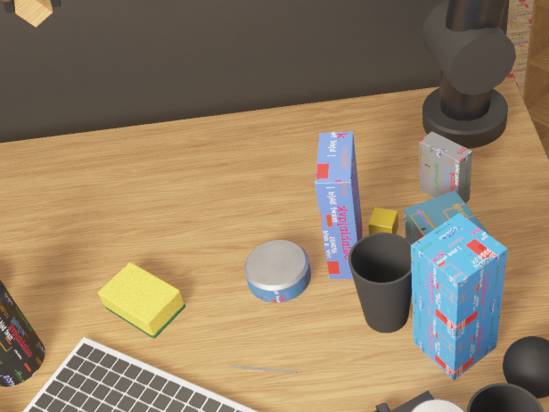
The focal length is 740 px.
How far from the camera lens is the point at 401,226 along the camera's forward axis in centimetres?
101.1

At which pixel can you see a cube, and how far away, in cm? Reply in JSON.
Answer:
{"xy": [383, 221], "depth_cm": 97.8}

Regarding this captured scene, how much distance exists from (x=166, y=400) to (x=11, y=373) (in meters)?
0.20

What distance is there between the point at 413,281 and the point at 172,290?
321mm

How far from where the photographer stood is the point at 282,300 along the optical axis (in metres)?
0.94

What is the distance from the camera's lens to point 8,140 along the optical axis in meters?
1.41

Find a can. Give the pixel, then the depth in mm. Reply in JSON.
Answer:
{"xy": [277, 271], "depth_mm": 942}

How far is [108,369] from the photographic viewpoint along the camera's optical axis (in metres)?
0.90

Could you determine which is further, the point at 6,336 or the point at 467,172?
the point at 467,172

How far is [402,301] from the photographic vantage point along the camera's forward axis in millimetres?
846

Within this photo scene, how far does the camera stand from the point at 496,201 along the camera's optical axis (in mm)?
1016

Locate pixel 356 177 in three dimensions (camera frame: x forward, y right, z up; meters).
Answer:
(0.919, 0.102, 0.035)

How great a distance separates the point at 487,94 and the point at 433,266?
434 mm

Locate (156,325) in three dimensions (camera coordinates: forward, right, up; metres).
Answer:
(0.932, -0.148, -0.150)

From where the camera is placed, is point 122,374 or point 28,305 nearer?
point 122,374

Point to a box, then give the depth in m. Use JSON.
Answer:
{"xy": [444, 167], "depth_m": 0.980}

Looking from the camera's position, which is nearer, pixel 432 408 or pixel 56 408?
pixel 432 408

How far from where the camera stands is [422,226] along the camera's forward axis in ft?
2.97

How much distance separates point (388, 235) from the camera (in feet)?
2.82

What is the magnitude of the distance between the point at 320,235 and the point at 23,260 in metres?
0.43
